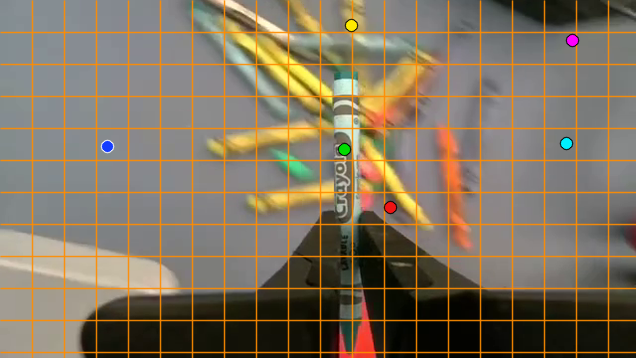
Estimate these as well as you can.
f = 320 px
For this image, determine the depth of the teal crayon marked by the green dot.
100 mm, roughly.
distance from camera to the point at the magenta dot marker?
I'd estimate 275 mm.
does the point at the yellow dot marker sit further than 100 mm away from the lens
yes
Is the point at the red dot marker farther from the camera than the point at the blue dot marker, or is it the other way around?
Looks like the point at the red dot marker.
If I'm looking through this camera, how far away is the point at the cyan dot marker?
277 mm or so.
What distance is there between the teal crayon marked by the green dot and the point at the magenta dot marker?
Somewhere around 295 mm.
